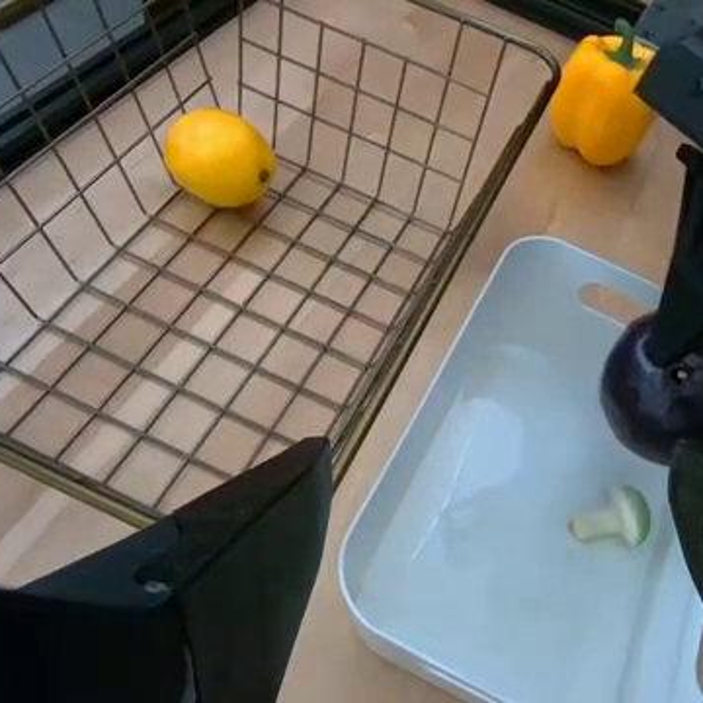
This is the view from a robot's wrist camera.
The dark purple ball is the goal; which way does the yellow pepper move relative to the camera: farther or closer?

Closer

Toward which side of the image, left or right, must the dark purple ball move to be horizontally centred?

Left

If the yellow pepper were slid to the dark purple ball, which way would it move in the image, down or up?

Down

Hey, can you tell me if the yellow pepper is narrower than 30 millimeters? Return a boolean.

False

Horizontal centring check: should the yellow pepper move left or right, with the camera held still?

Left

